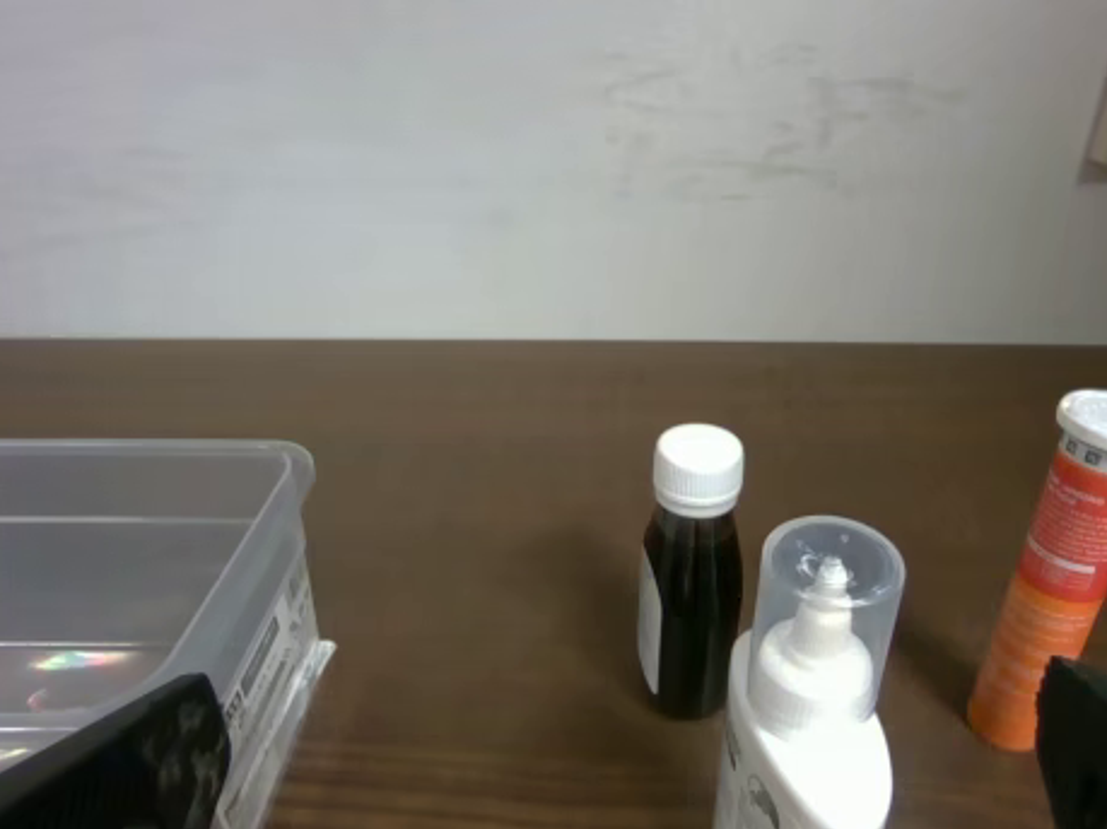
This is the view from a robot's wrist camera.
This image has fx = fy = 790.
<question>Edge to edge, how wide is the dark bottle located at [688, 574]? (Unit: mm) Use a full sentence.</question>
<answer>Edge to edge, the dark bottle located at [688, 574] spans 36 mm.</answer>
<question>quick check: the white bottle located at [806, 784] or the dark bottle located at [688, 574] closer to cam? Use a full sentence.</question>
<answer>Between the white bottle located at [806, 784] and the dark bottle located at [688, 574], the one closer to the camera is the white bottle.</answer>
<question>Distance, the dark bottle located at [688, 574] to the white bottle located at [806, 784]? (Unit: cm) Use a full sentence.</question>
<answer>The distance from the dark bottle located at [688, 574] to the white bottle located at [806, 784] is 10.6 cm.</answer>
